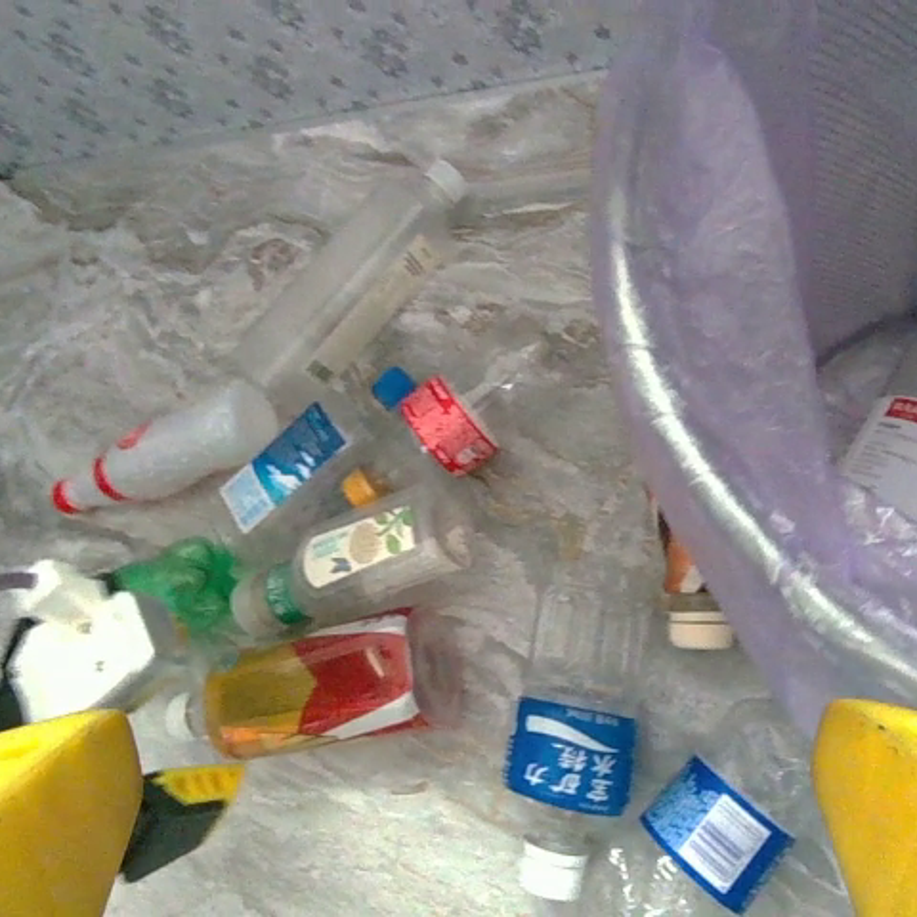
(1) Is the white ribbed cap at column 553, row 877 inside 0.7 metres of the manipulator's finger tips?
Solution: yes
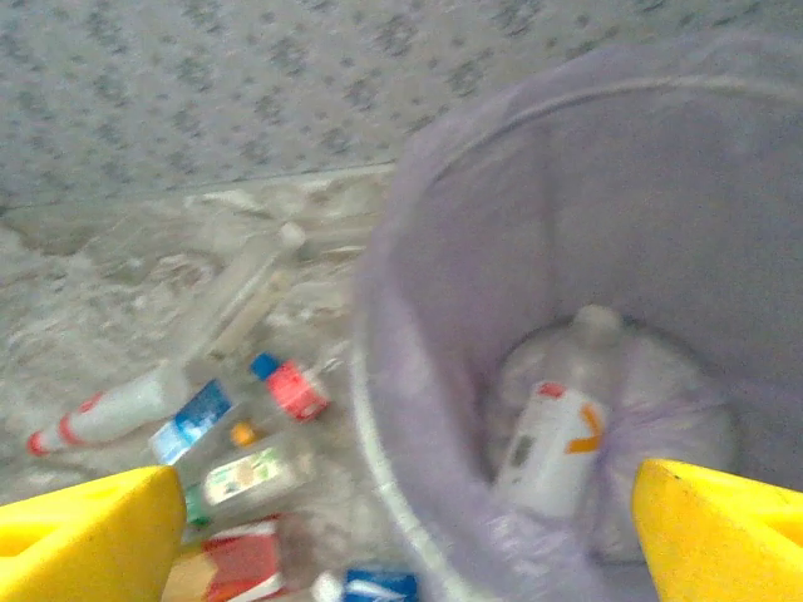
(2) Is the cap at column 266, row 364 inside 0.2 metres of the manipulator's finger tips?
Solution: no
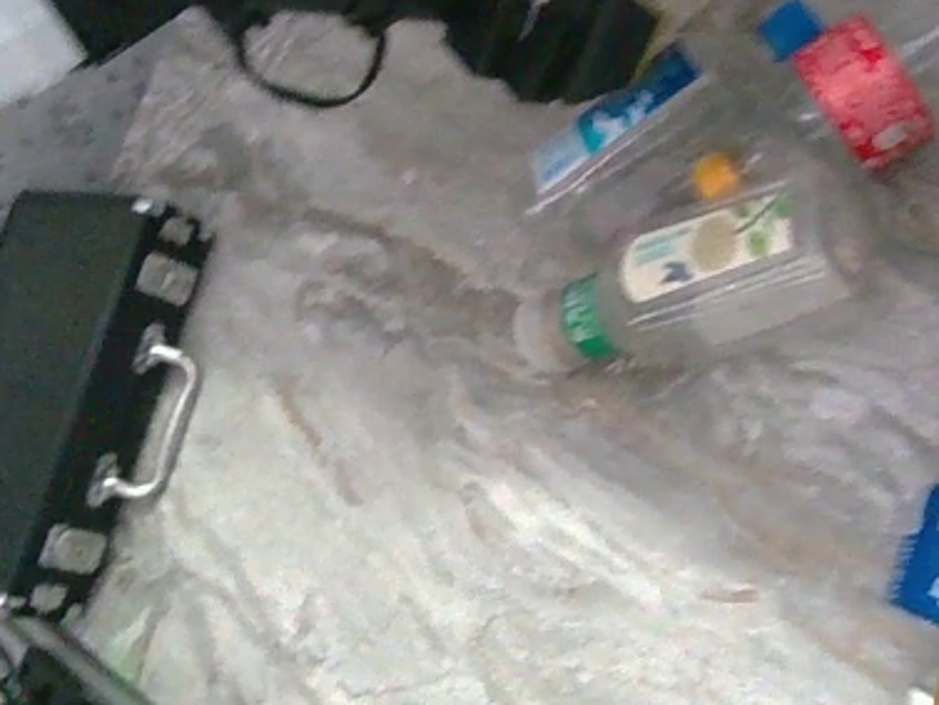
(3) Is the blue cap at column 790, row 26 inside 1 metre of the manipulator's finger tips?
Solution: yes
